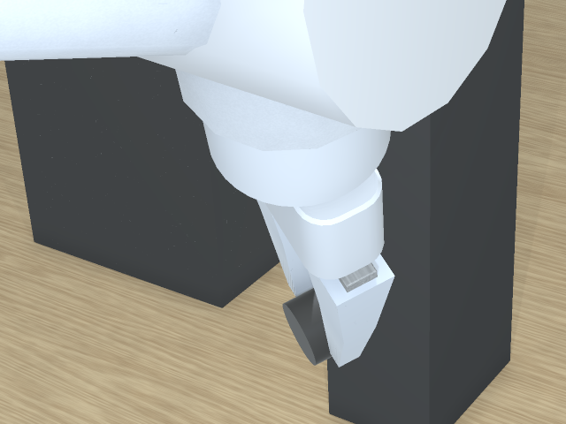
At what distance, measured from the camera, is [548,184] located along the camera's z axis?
2801 millimetres

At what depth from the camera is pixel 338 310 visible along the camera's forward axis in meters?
0.551

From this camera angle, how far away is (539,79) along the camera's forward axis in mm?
3246

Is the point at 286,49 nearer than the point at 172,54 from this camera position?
Yes

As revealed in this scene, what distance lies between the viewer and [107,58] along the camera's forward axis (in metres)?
2.342

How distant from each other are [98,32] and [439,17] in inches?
4.08

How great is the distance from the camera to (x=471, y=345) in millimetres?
2118

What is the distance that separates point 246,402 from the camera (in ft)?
7.277

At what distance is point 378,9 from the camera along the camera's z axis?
0.378 metres

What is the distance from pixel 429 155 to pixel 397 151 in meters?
0.050

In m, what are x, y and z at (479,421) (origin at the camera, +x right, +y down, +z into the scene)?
(0.309, 0.330, 2.145)

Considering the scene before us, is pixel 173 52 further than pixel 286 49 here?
Yes

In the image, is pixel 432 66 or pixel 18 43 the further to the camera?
pixel 432 66

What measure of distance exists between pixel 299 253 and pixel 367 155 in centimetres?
6.7

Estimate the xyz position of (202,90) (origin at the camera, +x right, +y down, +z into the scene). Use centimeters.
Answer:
(-2.7, -4.0, 44.8)

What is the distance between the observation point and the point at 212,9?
1.229ft

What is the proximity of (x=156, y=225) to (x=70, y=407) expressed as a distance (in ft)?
1.288

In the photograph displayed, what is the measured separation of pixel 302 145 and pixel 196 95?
0.128ft

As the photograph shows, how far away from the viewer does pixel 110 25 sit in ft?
1.186

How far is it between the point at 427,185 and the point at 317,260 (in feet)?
4.393

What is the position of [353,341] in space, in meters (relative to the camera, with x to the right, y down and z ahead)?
(0.031, 0.058, 0.608)
